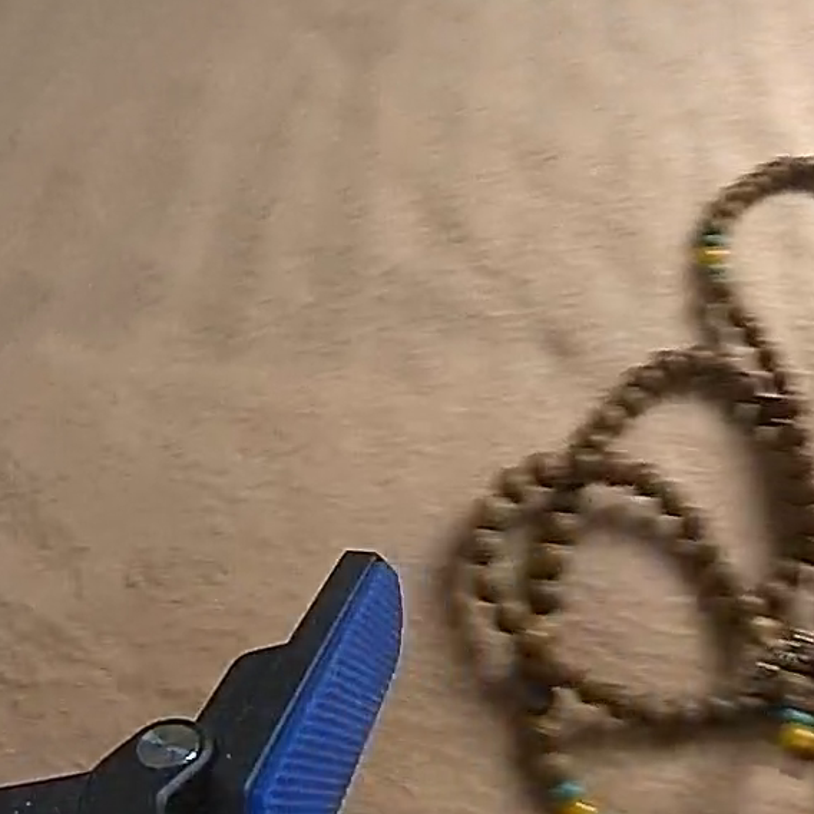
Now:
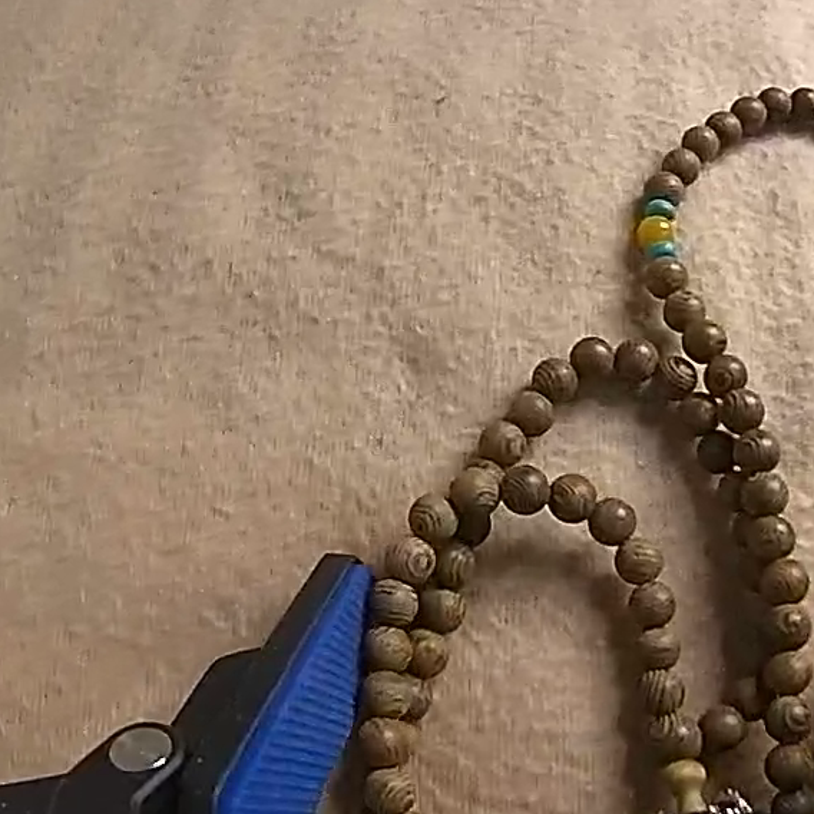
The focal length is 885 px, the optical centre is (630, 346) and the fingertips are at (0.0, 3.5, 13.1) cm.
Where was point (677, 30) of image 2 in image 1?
[709, 110]
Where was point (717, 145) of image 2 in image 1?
[750, 197]
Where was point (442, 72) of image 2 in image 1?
[548, 136]
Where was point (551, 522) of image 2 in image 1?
[644, 466]
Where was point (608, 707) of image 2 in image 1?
[702, 583]
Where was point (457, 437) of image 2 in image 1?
[591, 399]
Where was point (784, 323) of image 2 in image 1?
[803, 323]
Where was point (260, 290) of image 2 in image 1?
[434, 293]
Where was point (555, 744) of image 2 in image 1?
[669, 611]
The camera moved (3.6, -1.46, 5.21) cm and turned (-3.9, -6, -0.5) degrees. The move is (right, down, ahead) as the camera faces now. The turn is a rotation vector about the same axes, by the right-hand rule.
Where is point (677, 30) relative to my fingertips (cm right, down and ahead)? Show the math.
Match in image 1: (709, 110)
Lens distortion: small
Without the rotation = (709, 110) rotated by (3.9, 6, 0.5) degrees = (809, 41)
Shift in x = 809 - 677 = 132 px
Pixels from centre = 809 - 630 = 179 px
Depth = (focal length * move right - pixels from centre * move ahead) / shift = (885 * 3.6 - 179 * 5.21) / 132 = (3186 - 932.59) / 132 = 2253.41 / 132 = 17.1 cm
Right of the camera: about 0.9 cm
Down from the camera: about -6.4 cm
Offset = (right, down, depth) - fingertips = (0.9, -6.4, 17.1) - (0.0, 3.5, 13.1) = (0.9, -9.9, 4.0) cm
Is that point where the fingertips would close? no
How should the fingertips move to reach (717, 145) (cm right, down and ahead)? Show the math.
Match in image 1: (750, 197)
Lens distortion: small
Without the rotation = (750, 197) rotated by (3.9, 6, 0.5) degrees = (850, 132)
Shift in x = 850 - 717 = 133 px
Pixels from centre = 850 - 630 = 220 px
Depth = (focal length * move right - pixels from centre * move ahead) / shift = (885 * 3.6 - 220 * 5.21) / 133 = (3186 - 1146.2) / 133 = 2039.8 / 133 = 15.3 cm
Right of the camera = (x - centre x) * depth / focal length = (717 - 630) * 15.3 / 885 = 1.5 cm
Down from the camera = (y - centre y) * depth / focal length = (145 - 346) * 15.3 / 885 = -3.5 cm
Offset = (right, down, depth) - fingertips = (1.5, -3.5, 15.3) - (0.0, 3.5, 13.1) = (1.5, -7.0, 2.2) cm
Is that point where the fingertips would close? no
